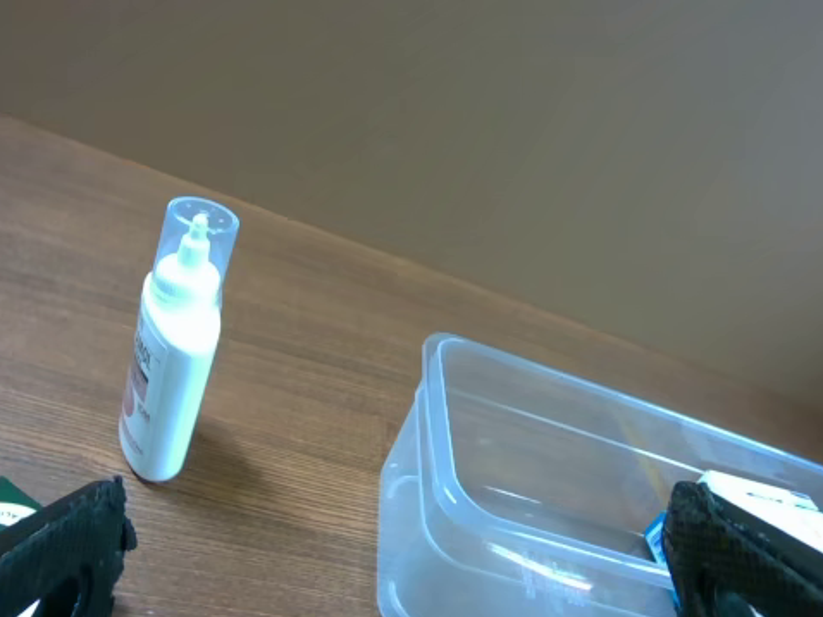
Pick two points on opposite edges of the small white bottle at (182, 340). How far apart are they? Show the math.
Physical size ~ 3.4 cm
Edges: (136, 332), (216, 347)
Apparent size = sqrt((216 - 136)**2 + (347 - 332)**2) = 81 px
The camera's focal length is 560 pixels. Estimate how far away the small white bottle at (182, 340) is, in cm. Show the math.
Distance = focal length * physical size / apparent size = 560 * 3.4 / 81 = 23.5 cm
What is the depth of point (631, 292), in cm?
66.3
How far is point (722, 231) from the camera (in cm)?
62.2
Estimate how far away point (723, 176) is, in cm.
58.8
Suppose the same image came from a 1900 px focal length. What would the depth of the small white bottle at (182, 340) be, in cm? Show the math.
Distance = focal length * physical size / apparent size = 1900 * 3.4 / 81 = 79.8 cm
